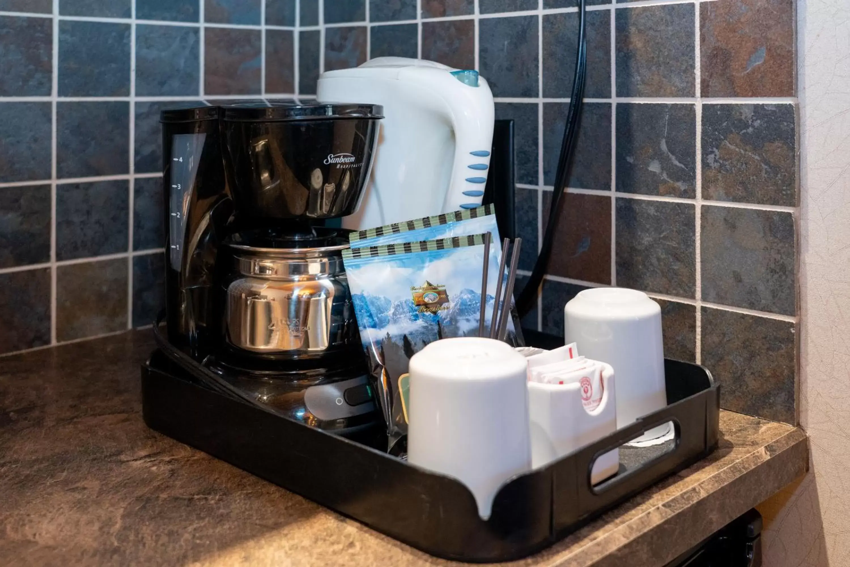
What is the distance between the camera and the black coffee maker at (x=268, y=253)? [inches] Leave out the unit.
39.4

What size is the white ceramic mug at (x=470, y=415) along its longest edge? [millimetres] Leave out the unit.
115

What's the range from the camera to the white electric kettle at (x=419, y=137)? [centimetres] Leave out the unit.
112.1

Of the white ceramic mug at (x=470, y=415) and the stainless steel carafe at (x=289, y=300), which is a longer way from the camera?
stainless steel carafe

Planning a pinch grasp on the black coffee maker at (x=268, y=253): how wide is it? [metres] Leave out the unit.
0.138

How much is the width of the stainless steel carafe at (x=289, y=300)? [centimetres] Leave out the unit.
9.5

